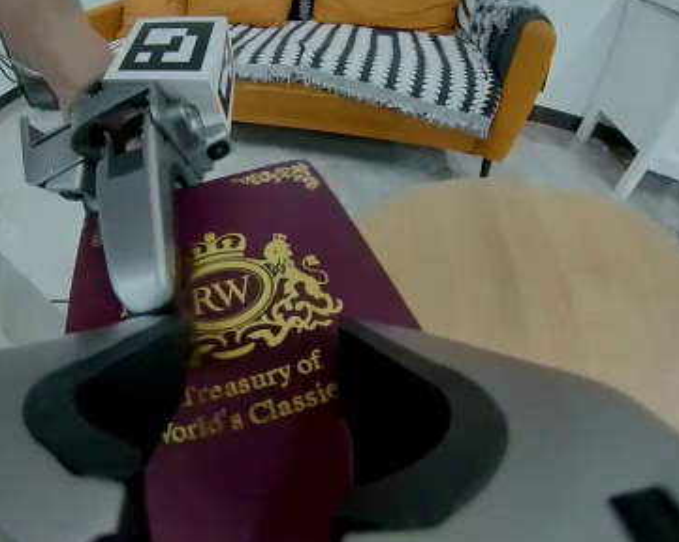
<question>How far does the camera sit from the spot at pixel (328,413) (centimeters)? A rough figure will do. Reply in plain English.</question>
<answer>The distance between the camera and the spot at pixel (328,413) comes out to 11 cm.</answer>
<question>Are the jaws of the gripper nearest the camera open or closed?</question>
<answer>Open, with a gap between them</answer>
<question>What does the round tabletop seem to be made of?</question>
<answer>It seems to be made of light-coloured wood.</answer>
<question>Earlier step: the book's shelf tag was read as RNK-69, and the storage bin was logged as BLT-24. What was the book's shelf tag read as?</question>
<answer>RNK-69</answer>
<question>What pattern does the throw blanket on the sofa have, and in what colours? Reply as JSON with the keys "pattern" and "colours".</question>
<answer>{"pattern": "striped", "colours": ["black", "white"]}</answer>
